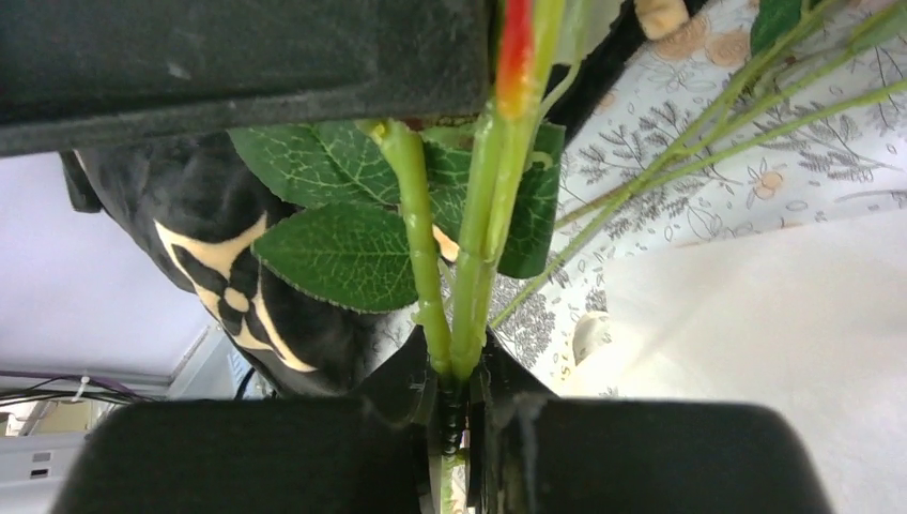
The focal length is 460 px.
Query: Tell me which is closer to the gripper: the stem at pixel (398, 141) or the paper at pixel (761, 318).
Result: stem
